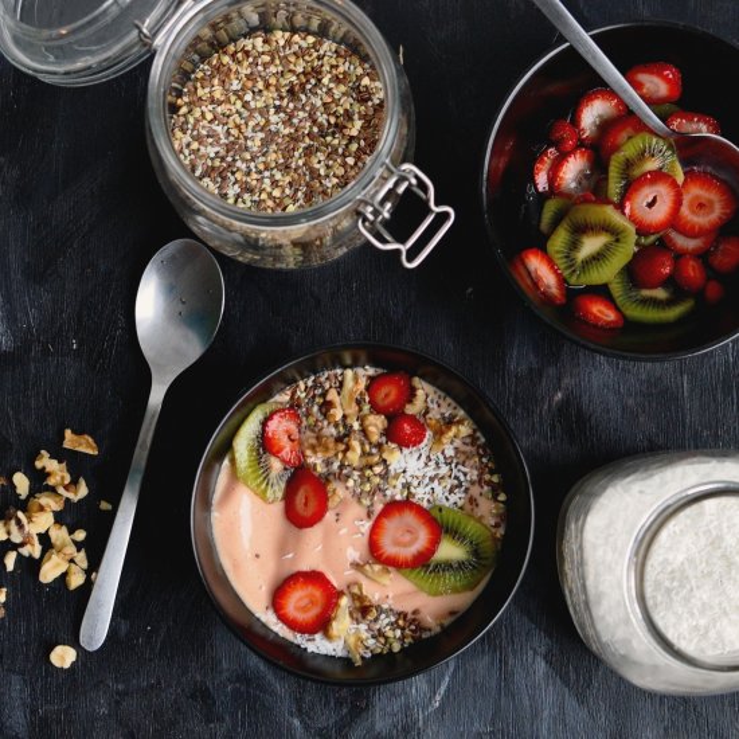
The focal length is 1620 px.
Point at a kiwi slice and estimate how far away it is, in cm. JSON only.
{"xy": [258, 458], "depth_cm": 71.0}
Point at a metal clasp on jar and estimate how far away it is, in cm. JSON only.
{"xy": [387, 206], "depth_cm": 66.6}
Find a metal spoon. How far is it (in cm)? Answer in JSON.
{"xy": [168, 352], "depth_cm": 71.5}
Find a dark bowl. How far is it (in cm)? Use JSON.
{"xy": [429, 645], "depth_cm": 70.8}
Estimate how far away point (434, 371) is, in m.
0.699
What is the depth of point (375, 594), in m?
0.708
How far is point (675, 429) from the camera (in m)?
0.720
